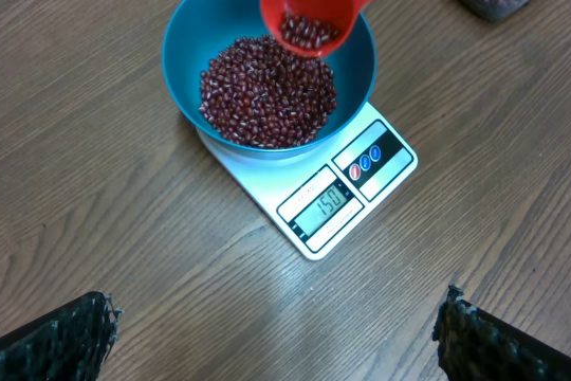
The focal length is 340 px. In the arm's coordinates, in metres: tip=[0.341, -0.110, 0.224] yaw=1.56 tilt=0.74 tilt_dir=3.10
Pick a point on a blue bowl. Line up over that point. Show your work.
Blue bowl: pixel (209, 22)
Where the gripper would land: (267, 297)
Error right in the image ≈ -0.058 m
Error up in the image ≈ 0.234 m
Image right, in the arm's axes = (cos(yaw), sin(yaw)) = (cos(1.56), sin(1.56)) = (0.011, 1.000)
Image up, in the arm's axes = (-sin(yaw), cos(yaw)) = (-1.000, 0.011)
Move = error right × image right + error up × image up = -0.058 × (0.011, 1.000) + 0.234 × (-1.000, 0.011) = (-0.235, -0.055) m
Goal = tip + move = (0.341, -0.110) + (-0.235, -0.055) = (0.106, -0.165) m
Distance to move = √((-0.235)² + (-0.055)²) = 0.241 m
Lined up to begin with (within 0.02 m)? 0.241 ≥ 0.02, so no
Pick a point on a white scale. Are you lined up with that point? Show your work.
White scale: pixel (317, 189)
Where the gripper would land: (267, 297)
Error right in the image ≈ 0.045 m
Error up in the image ≈ 0.098 m
Image right, in the arm's axes = (cos(yaw), sin(yaw)) = (cos(1.56), sin(1.56)) = (0.011, 1.000)
Image up, in the arm's axes = (-sin(yaw), cos(yaw)) = (-1.000, 0.011)
Move = error right × image right + error up × image up = 0.045 × (0.011, 1.000) + 0.098 × (-1.000, 0.011) = (-0.098, 0.046) m
Goal = tip + move = (0.341, -0.110) + (-0.098, 0.046) = (0.243, -0.064) m
Distance to move = √((-0.098)² + 0.046²) = 0.108 m
Lined up (within 0.02 m)? 0.108 ≥ 0.02, so no
